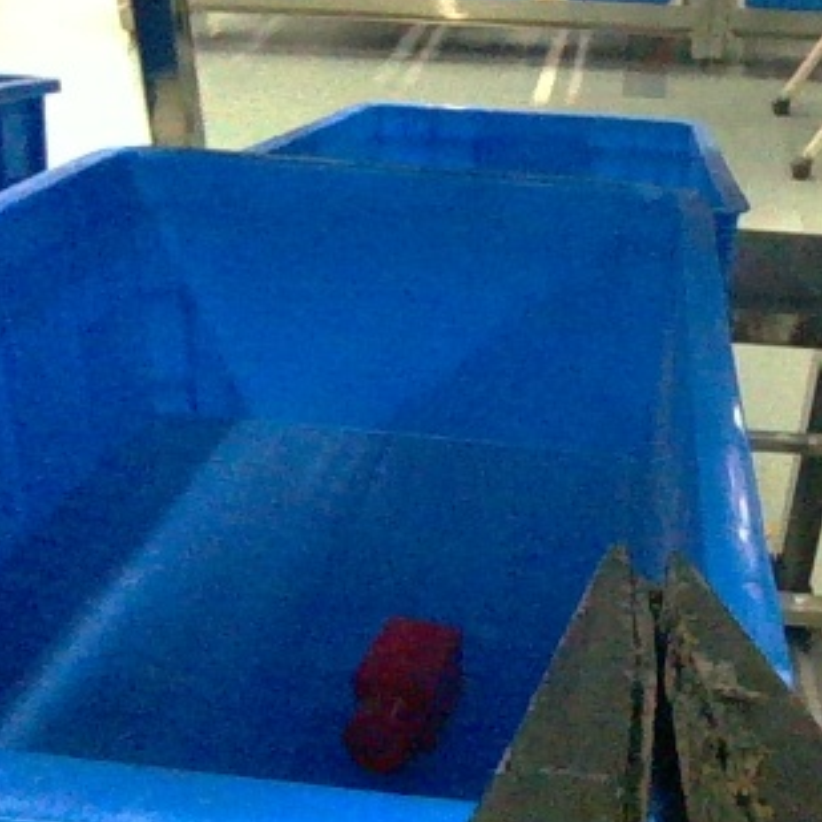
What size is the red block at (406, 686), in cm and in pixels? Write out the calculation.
Actual size ≈ 5.9 cm
Endpoints: (390, 773), (419, 622)
Apparent size = √((419 - 390)² + (773 - 622)²) = 154 px
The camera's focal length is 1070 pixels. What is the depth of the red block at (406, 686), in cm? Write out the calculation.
Depth = focal length × actual size / apparent size = 1070 × 5.9 / 154 = 41.0 cm
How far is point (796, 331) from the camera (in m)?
1.019
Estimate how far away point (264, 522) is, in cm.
54.7
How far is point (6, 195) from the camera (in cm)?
48.7
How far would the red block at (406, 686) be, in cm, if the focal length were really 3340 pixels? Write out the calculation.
Depth = focal length × actual size / apparent size = 3340 × 5.9 / 154 = 128.0 cm
